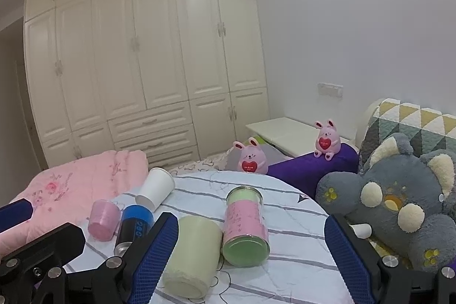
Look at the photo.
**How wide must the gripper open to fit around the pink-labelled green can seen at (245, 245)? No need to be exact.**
~6 centimeters

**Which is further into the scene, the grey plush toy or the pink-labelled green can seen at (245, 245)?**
the grey plush toy

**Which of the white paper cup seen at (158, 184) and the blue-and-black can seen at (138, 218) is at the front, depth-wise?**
the blue-and-black can

